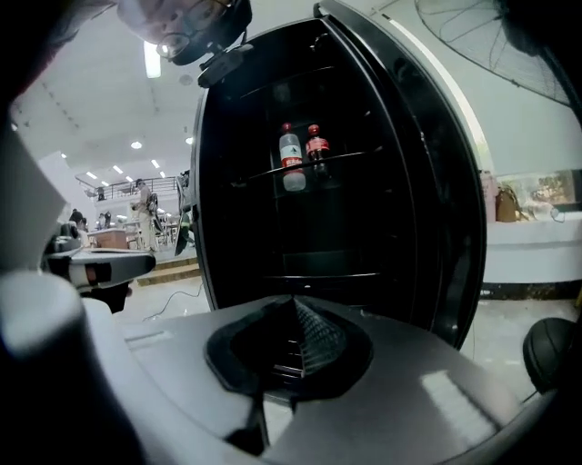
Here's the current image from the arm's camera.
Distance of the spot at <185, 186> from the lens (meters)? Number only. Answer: 1.006
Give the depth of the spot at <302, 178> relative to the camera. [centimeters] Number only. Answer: 38.3
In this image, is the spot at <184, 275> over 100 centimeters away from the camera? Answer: Yep.
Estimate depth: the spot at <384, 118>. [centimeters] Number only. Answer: 13.8
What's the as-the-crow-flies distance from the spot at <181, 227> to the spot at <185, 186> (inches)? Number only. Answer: 14.4
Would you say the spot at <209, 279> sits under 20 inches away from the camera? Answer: Yep.
